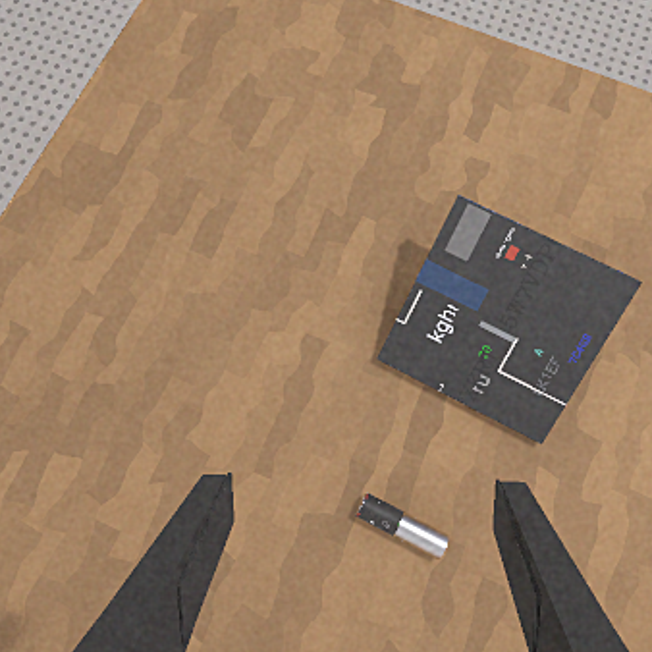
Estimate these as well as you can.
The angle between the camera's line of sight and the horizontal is 76 deg.
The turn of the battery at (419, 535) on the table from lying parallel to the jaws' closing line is 25 deg.
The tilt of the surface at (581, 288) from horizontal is 33 deg.
